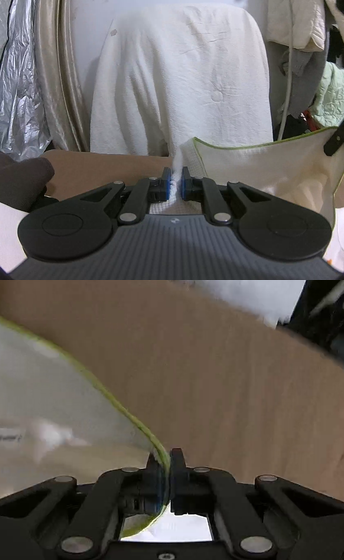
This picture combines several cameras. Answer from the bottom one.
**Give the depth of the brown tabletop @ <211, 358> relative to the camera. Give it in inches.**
14.2 inches

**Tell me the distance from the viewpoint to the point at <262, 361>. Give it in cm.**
37.4 centimetres

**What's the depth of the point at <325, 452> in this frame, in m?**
0.369 metres

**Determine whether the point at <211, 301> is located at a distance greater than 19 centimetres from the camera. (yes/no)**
Yes

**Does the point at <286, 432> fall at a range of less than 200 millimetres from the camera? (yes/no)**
No

